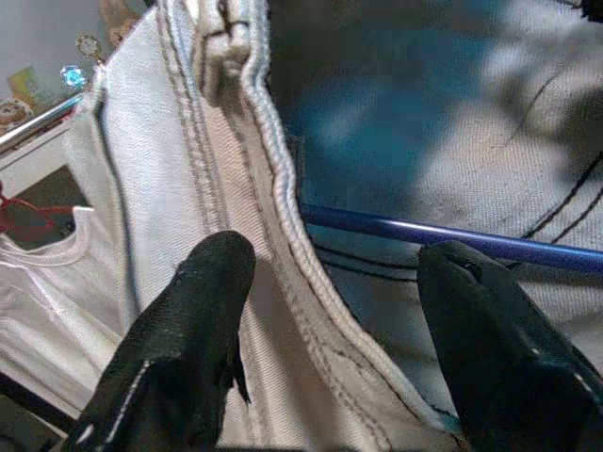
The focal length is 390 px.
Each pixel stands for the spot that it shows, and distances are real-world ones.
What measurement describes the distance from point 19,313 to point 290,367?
0.542m

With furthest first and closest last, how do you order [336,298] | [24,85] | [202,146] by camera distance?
[24,85] → [202,146] → [336,298]

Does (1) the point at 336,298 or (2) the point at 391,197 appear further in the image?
(2) the point at 391,197

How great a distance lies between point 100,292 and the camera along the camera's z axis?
0.527 metres

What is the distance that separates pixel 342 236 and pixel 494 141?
5.8 centimetres

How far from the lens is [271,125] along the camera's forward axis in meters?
0.069

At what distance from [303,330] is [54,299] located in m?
0.531

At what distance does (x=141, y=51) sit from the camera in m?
0.118

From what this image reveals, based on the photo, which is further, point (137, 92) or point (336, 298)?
point (137, 92)

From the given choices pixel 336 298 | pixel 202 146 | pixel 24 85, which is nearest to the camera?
pixel 336 298

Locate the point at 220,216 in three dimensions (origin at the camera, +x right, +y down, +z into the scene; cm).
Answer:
(-2.6, -0.3, 11.7)

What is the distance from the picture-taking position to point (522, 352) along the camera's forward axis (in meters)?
0.061

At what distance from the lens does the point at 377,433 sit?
3.43 inches

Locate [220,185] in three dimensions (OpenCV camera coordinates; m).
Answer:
(-0.025, -0.012, 0.115)

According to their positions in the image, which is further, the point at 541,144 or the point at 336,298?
the point at 541,144

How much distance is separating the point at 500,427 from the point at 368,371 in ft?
0.079

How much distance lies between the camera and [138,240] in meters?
0.128

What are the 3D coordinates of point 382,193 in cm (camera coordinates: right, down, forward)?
(2.6, -1.0, 12.4)

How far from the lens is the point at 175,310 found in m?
0.067

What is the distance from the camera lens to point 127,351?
0.200ft

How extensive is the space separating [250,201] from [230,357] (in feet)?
0.160

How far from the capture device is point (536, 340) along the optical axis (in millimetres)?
61

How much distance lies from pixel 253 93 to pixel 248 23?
0.013 metres
